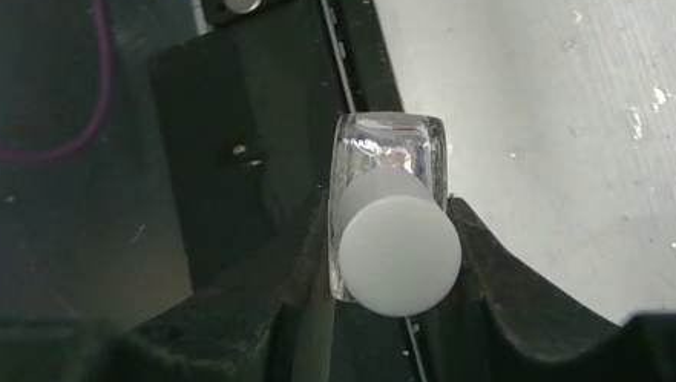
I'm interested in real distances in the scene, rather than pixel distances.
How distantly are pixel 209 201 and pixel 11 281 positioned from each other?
0.563 ft

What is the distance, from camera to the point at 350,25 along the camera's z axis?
431 mm

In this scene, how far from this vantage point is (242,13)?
44.7cm

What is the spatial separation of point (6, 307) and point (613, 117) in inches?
17.36

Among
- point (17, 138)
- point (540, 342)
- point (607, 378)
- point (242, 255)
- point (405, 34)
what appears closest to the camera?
point (607, 378)

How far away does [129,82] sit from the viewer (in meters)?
0.486

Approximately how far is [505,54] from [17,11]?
37.7 centimetres

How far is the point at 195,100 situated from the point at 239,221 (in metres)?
0.090

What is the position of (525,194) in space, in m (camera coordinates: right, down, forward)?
(0.110, 0.002, 0.385)

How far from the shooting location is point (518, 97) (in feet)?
1.271

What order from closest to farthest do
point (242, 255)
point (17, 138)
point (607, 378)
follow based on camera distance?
point (607, 378) < point (242, 255) < point (17, 138)

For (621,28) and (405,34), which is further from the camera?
(405,34)

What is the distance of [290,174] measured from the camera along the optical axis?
43.7 cm

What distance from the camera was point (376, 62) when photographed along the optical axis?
0.423m

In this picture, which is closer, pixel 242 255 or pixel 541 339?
pixel 541 339

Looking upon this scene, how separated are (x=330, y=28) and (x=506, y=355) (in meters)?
0.394

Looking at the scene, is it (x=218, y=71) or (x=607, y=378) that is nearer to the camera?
(x=607, y=378)

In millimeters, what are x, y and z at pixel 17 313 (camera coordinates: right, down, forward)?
(-229, 87, 510)

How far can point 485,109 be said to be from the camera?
1.296 ft

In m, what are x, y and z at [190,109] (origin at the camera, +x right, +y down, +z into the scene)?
(-0.100, -0.056, 0.465)

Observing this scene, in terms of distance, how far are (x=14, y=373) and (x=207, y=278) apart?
0.430 meters

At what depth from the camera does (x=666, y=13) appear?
14.13 inches

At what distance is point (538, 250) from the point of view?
1.251 ft
